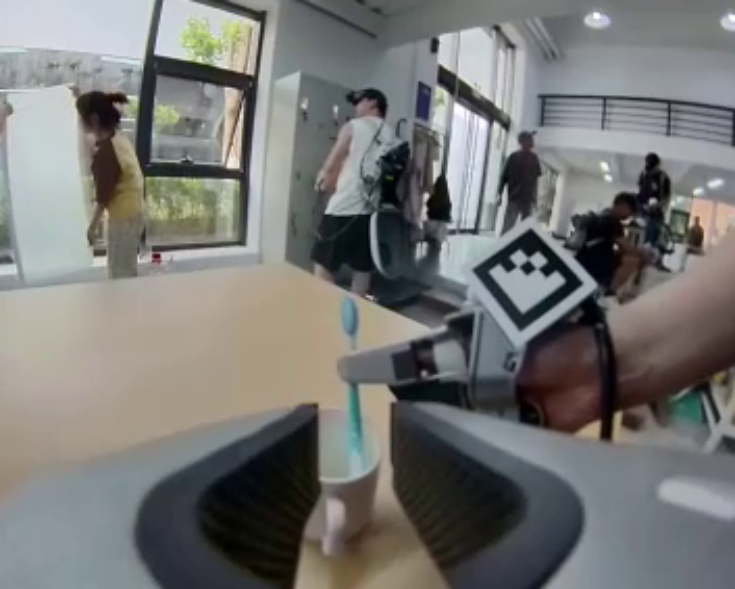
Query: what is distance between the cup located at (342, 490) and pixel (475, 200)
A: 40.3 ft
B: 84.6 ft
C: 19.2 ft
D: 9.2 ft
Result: C
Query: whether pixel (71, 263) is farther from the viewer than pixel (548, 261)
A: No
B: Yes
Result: B
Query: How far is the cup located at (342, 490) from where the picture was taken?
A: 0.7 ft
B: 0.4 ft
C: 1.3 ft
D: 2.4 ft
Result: A
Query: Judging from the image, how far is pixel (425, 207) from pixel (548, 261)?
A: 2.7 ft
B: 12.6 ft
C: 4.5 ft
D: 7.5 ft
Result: B
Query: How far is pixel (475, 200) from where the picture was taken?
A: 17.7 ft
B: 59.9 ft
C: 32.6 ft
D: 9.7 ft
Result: A
